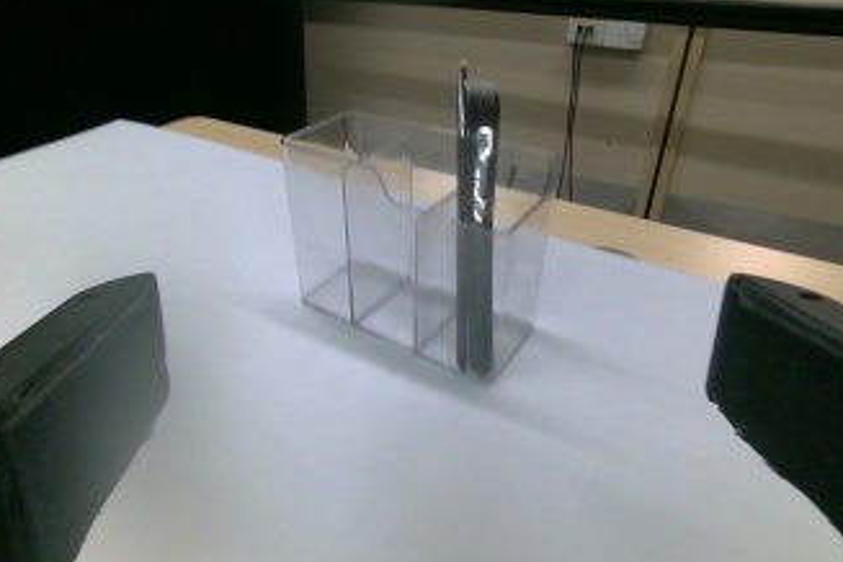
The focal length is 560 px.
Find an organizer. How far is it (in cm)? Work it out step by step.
Pixel: (380, 235)
Opposite edges: (291, 218), (539, 269)
Apparent span = √((539 - 291)² + (269 - 218)²) = 253 px
Physical span ≈ 13.1 cm
Depth = focal length × physical span / apparent span = 560 × 13.1 / 253 = 29.0 cm
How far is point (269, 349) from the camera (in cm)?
29.9
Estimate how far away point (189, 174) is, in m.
0.499
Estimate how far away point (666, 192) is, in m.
1.422
